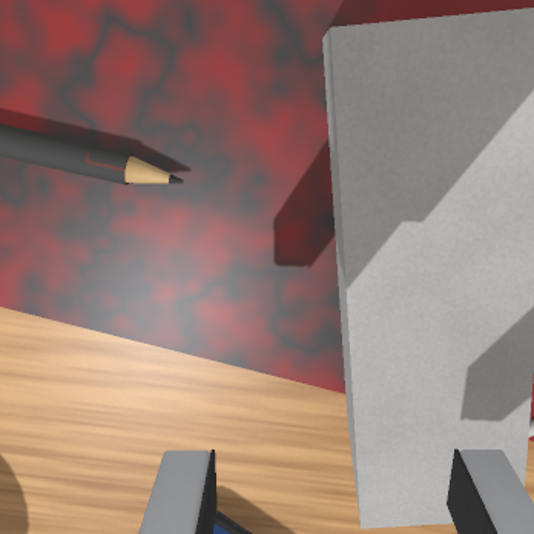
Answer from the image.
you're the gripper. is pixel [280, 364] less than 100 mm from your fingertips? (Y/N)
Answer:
Y
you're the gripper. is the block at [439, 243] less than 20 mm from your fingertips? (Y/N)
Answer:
N
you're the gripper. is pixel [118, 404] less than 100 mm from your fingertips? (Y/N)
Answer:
Y
